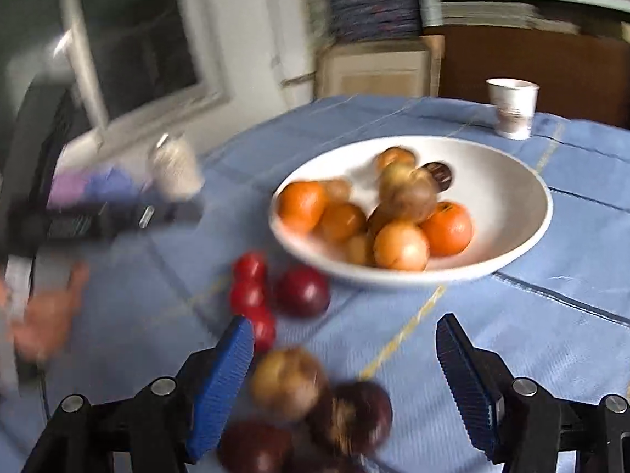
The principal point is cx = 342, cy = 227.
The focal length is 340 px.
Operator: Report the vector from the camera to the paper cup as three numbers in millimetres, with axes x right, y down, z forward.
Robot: 243, -197, 422
